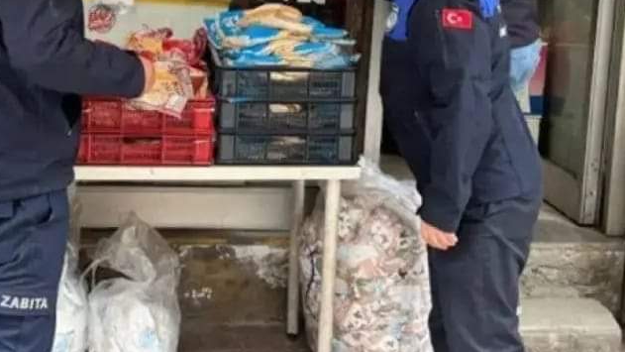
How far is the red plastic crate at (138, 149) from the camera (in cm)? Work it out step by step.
Endpoints: (78, 149), (215, 149)
Actual size: about 39.3 cm
Size in the image = 215 - 78 = 137 px
Focal length: about 980 px
Depth = focal length * actual size / size in the image = 980 * 39.3 / 137 = 281.1 cm
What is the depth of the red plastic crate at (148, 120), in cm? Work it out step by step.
Endpoints: (82, 118), (214, 117)
Actual size: about 38.1 cm
Size in the image = sqrt((214 - 82)^2 + (118 - 117)^2) = 132 px
Depth = focal length * actual size / size in the image = 980 * 38.1 / 132 = 282.9 cm
